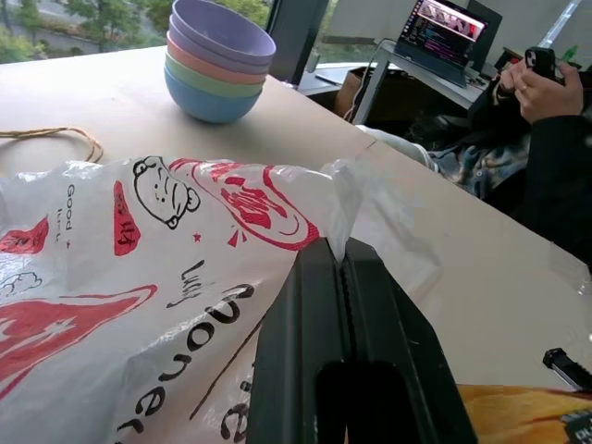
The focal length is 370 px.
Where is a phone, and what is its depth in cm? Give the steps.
Position in the image: (539, 57)
Endpoints: (541, 48), (541, 75)
Apparent size = 75 - 48 = 27 px
Physical size: about 5.1 cm
Depth = focal length * physical size / apparent size = 370 * 5.1 / 27 = 69.9 cm
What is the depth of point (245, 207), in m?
0.14
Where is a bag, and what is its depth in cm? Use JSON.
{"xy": [167, 289], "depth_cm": 12.7}
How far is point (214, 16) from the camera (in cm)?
42.2
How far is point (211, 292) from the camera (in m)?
0.11
